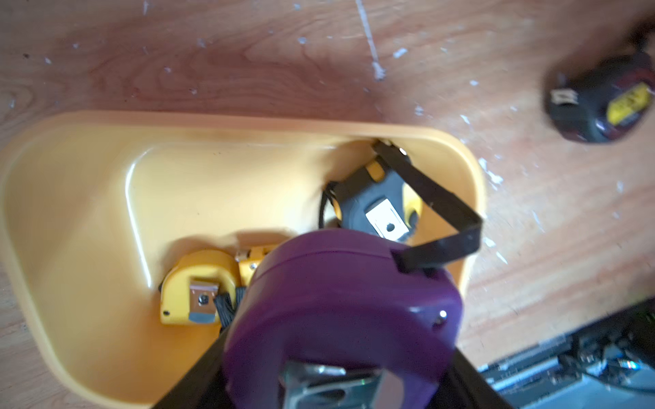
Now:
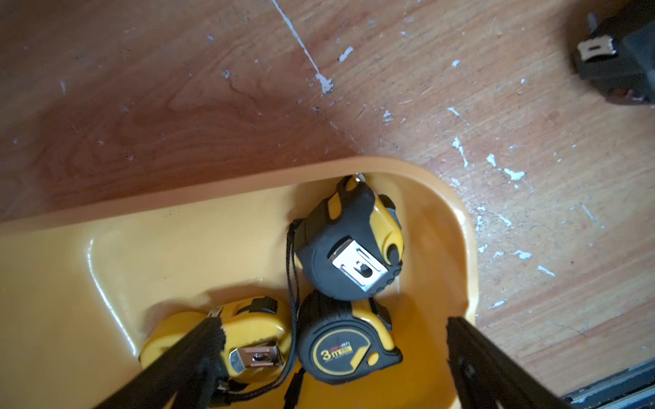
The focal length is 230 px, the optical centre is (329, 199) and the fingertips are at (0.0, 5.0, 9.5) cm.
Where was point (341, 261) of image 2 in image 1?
[372, 217]
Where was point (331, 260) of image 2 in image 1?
[365, 214]
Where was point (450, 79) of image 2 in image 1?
[468, 94]
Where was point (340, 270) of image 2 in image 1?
[371, 224]
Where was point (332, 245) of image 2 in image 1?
[370, 202]
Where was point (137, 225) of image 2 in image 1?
[184, 157]
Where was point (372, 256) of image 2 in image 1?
[399, 217]
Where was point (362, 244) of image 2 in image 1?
[394, 205]
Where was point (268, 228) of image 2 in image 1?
[306, 183]
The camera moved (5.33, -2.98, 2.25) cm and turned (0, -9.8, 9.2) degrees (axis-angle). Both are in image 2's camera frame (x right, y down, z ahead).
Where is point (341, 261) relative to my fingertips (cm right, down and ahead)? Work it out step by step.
Match in image 1: (372, 217)
Lens distortion: small
With the camera's turn undone = (372, 217) rotated by (0, 9.8, -9.2) degrees = (417, 207)
Disparity in x = 417 - 341 = 76 px
Pixels from centre = 417 - 329 = 88 px
Depth = (focal length * move right - pixels from centre * move ahead) / disparity = (230 * 5.33 - 88 * 2.25) / 76 = (1225.9 - 198) / 76 = 1027.9 / 76 = 13.5 cm
Right of the camera ≈ 0.7 cm
Down from the camera ≈ 3.4 cm
Offset = (right, down, depth) - fingertips = (0.7, 3.4, 13.5) - (0.0, 5.0, 9.5) = (0.7, -1.6, 4.0) cm
Between the fingers? no
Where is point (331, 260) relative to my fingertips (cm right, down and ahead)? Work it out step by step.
Match in image 1: (365, 214)
Lens distortion: small
With the camera's turn undone = (365, 214) rotated by (0, 9.8, -9.2) degrees = (409, 205)
Disparity in x = 409 - 331 = 78 px
Pixels from centre = 409 - 329 = 80 px
Depth = (focal length * move right - pixels from centre * move ahead) / disparity = (230 * 5.33 - 80 * 2.25) / 78 = (1225.9 - 180) / 78 = 1045.9 / 78 = 13.4 cm
Right of the camera ≈ 0.2 cm
Down from the camera ≈ 3.3 cm
Offset = (right, down, depth) - fingertips = (0.2, 3.3, 13.4) - (0.0, 5.0, 9.5) = (0.2, -1.7, 3.9) cm
Between the fingers? no
